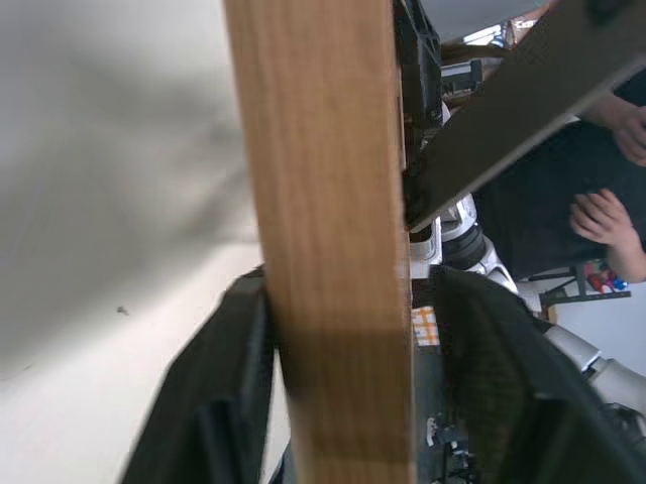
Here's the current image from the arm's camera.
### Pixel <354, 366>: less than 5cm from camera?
no

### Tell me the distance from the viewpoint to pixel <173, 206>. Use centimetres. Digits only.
23.7

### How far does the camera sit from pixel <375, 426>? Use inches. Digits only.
3.3

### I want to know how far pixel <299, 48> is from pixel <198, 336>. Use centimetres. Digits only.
5.5

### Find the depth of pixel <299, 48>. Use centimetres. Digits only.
6.7

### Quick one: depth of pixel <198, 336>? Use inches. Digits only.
2.9

